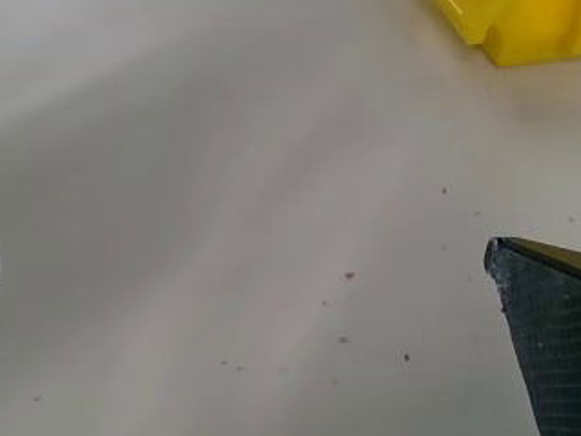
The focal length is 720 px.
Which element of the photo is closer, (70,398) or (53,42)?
(70,398)

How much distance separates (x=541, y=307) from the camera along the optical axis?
0.094m

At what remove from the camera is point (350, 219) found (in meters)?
0.266

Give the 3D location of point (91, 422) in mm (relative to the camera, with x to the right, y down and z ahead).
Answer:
(-59, 60, 207)

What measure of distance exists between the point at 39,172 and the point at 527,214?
0.616 feet

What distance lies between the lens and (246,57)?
0.338 metres

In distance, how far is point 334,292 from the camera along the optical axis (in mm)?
243

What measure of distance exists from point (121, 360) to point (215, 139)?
0.360ft

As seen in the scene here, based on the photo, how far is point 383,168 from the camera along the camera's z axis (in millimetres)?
285

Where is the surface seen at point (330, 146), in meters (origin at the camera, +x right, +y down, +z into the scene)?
(0.015, -0.029, 0.294)

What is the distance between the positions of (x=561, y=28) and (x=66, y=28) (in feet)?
0.772

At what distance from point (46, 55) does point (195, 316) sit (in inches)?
7.02

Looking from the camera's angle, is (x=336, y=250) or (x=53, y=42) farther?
(x=53, y=42)

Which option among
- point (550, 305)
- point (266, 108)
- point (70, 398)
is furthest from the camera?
point (266, 108)

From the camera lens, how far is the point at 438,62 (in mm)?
335

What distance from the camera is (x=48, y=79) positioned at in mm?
328

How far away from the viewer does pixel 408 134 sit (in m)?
0.300

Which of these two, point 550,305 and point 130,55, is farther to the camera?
point 130,55

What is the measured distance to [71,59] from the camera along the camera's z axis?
1.115ft

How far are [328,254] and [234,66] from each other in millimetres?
122

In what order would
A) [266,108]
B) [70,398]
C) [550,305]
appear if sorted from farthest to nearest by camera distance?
[266,108] → [70,398] → [550,305]

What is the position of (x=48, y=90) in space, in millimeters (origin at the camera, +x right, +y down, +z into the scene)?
(-112, -59, 322)

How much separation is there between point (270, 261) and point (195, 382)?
5.3 centimetres
